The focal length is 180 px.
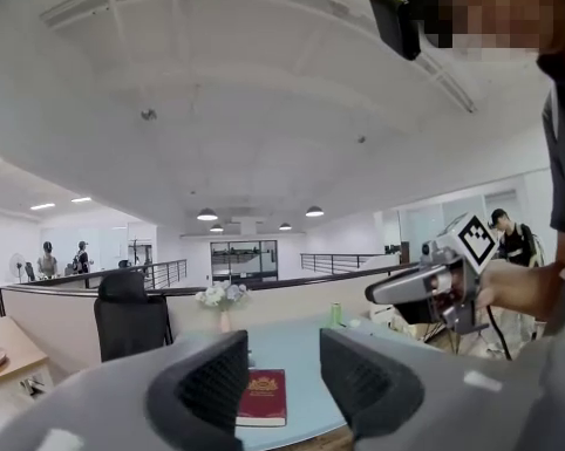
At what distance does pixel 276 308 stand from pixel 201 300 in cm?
49.2

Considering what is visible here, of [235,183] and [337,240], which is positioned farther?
[337,240]

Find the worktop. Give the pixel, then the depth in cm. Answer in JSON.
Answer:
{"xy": [301, 352], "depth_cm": 70.2}

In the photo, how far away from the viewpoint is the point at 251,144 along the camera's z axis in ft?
11.181

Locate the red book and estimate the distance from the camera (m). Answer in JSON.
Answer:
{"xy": [264, 396], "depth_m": 0.389}

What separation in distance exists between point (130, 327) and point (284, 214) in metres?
7.036

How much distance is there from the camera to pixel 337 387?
0.063 m

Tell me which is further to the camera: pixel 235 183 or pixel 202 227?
pixel 202 227

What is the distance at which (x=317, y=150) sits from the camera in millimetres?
3771

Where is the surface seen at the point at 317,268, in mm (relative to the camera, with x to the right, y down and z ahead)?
(1384, 1714, 6770)

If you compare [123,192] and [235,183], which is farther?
[235,183]

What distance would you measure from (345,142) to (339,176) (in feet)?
4.753

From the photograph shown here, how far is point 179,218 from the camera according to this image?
5.603 meters

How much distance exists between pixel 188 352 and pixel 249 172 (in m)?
4.635

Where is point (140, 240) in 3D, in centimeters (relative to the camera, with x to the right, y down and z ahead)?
(-427.9, 36.9, 440.7)

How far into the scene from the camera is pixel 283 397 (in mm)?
385

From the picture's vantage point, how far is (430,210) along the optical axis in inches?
162.74

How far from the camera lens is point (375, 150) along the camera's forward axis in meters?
3.813

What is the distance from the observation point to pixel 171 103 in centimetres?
212.8
